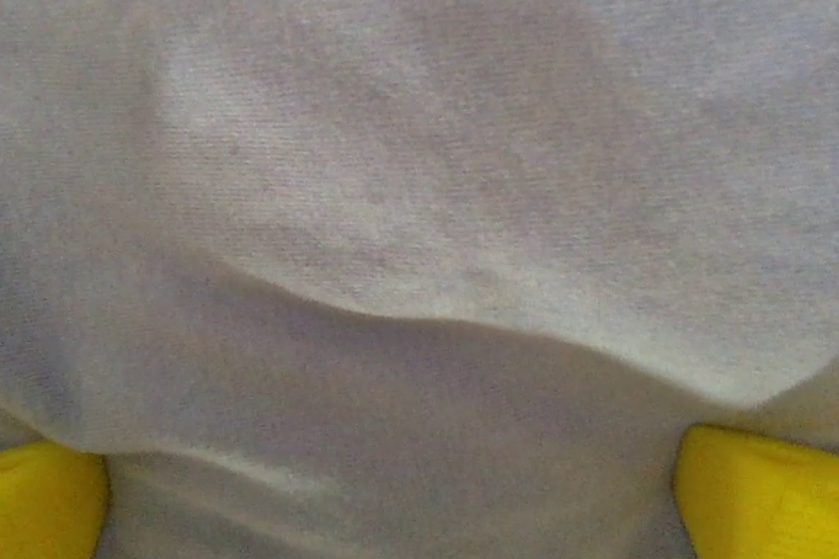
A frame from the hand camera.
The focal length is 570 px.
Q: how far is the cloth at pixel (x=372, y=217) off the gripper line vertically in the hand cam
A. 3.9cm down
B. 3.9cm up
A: B
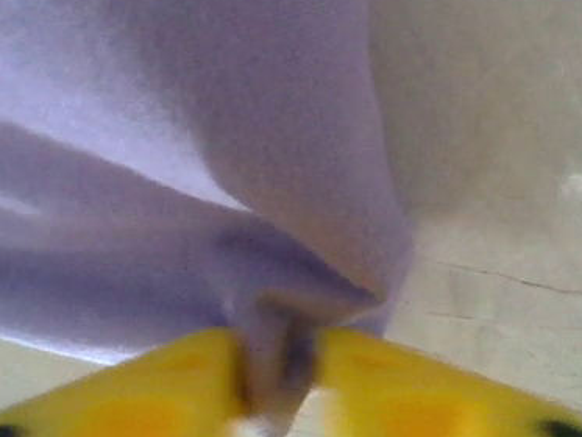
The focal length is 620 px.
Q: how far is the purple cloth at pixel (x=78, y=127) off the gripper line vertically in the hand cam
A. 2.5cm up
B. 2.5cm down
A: A
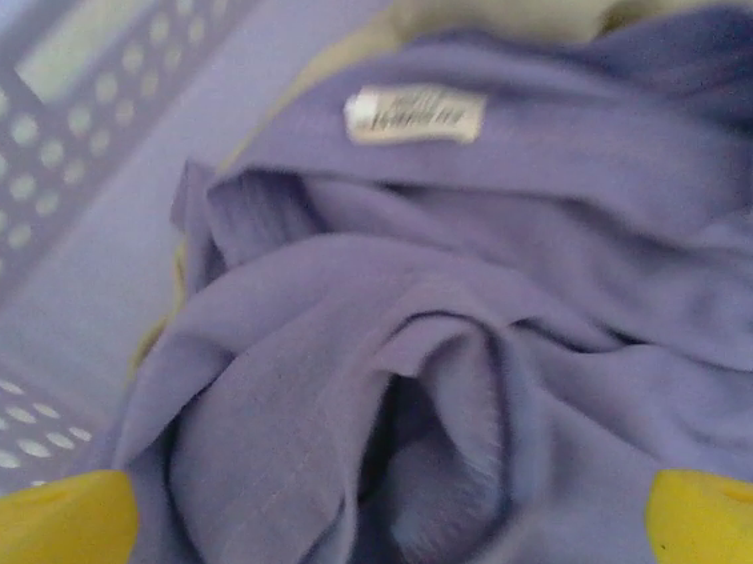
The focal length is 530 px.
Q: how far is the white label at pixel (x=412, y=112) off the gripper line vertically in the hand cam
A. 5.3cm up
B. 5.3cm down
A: A
